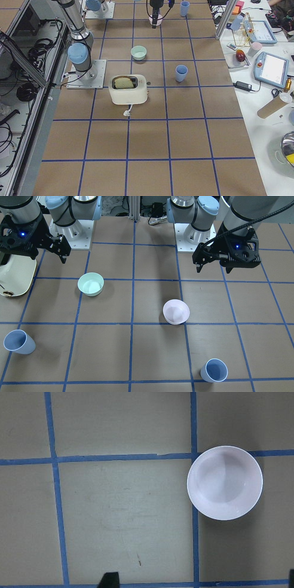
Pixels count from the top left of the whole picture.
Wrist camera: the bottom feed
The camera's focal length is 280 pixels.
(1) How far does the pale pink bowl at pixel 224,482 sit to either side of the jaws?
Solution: right: 6 cm
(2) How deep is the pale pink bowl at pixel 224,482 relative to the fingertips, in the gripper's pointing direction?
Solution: approx. 32 cm
